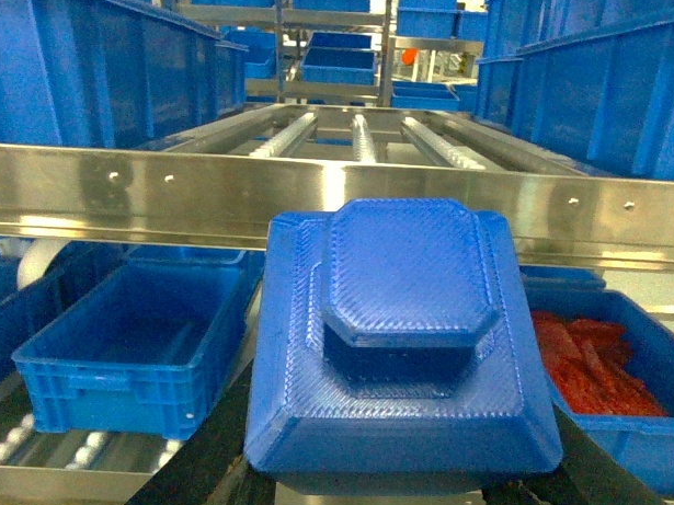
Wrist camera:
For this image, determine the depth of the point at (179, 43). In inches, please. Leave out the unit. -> 26.2
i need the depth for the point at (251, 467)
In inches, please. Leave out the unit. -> 2.5
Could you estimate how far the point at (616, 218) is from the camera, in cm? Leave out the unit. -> 45.5
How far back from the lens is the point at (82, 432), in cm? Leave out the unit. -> 81.9
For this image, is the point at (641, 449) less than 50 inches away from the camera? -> yep
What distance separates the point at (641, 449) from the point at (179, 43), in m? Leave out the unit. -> 0.981
